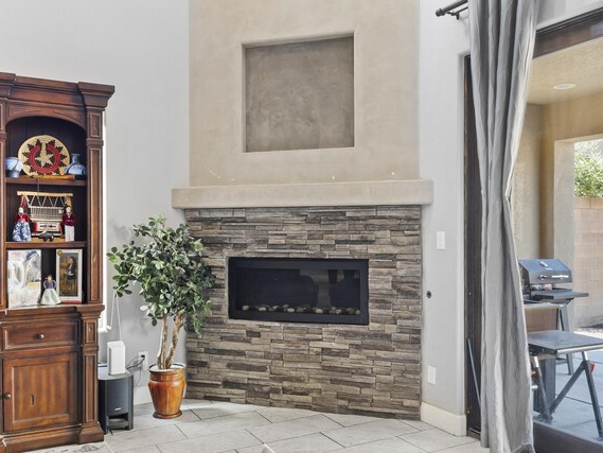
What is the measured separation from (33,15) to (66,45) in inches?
10.8

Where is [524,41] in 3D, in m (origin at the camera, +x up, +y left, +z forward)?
(0.95, -1.14, 2.95)

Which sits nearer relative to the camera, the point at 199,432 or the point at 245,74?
the point at 199,432

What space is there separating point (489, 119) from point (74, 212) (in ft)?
8.89

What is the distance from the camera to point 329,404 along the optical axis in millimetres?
4093

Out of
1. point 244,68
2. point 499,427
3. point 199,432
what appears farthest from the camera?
point 244,68

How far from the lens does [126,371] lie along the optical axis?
12.8ft

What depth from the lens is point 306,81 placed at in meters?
4.29

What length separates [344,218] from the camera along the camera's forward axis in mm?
4055

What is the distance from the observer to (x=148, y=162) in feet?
14.2

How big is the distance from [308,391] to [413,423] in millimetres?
769

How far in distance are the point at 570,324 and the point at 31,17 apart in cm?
394

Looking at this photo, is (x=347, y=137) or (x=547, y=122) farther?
(x=347, y=137)

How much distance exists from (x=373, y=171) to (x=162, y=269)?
161 centimetres

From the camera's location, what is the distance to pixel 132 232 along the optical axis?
14.0ft

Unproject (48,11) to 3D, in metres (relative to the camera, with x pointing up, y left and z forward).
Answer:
(1.51, 1.78, 3.98)

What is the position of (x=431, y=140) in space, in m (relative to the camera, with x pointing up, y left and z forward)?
(0.57, -0.87, 3.81)

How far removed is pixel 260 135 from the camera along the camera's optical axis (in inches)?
172

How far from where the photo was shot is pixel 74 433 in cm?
350

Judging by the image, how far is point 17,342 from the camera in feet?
11.1

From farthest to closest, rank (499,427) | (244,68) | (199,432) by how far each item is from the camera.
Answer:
(244,68) → (199,432) → (499,427)

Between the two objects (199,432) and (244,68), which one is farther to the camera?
(244,68)

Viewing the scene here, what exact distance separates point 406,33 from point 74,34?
2355 millimetres
